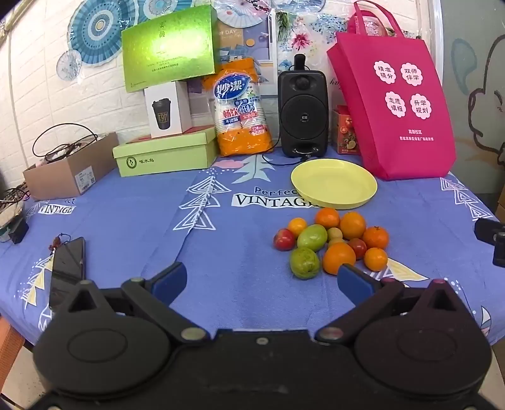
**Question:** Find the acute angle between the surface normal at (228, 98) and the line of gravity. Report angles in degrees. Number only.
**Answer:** 82

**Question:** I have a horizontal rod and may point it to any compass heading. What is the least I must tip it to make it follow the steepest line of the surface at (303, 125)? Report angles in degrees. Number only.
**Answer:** 85

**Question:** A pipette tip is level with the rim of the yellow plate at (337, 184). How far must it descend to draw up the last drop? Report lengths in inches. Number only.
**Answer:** 0.7

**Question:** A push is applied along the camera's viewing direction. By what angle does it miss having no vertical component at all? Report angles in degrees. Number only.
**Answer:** 34

